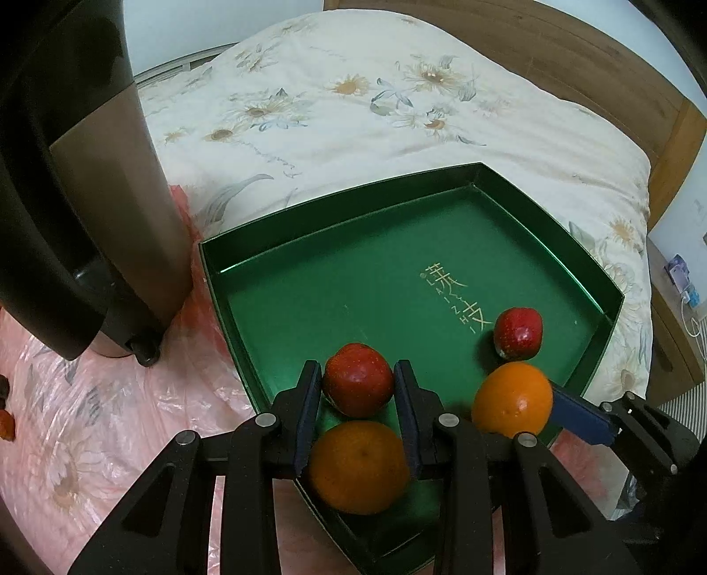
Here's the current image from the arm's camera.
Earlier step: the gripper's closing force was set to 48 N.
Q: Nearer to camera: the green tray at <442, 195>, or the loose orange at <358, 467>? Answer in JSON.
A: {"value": "loose orange"}
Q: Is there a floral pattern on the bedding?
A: Yes, it has flowers.
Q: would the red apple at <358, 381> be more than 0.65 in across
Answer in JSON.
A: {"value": true}
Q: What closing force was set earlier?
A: The closing force was set to 48 N.
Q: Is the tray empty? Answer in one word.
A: No
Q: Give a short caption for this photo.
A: Robot gripper over fruit in a tray
